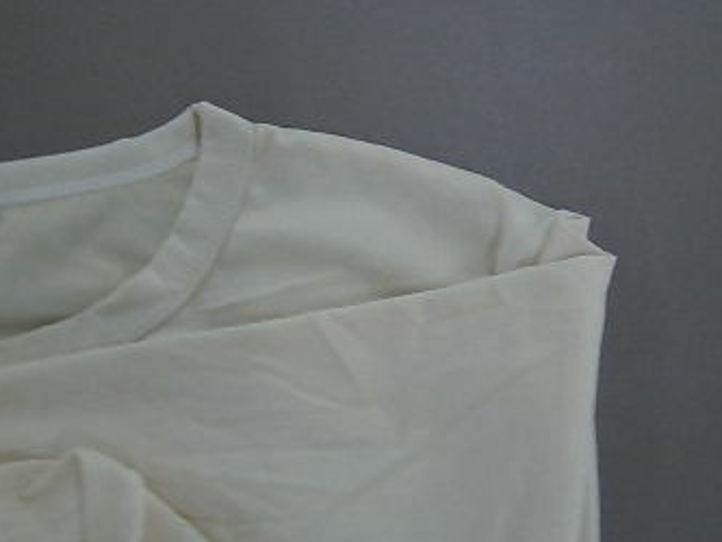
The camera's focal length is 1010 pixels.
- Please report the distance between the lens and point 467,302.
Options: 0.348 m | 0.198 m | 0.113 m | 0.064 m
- 0.348 m
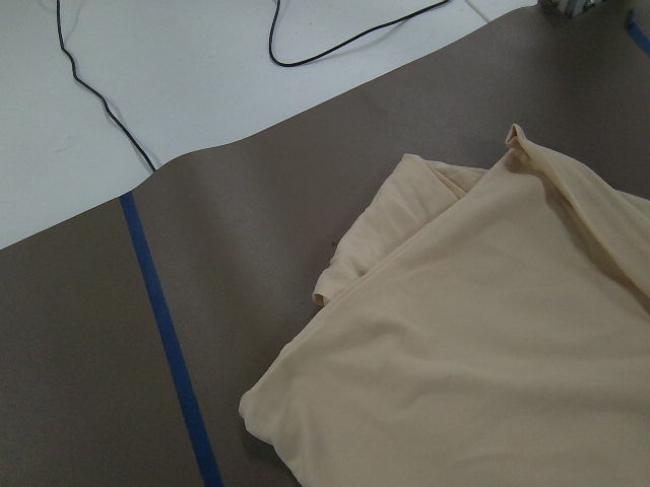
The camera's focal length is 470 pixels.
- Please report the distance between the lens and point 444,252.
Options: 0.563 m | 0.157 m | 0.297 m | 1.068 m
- 0.297 m
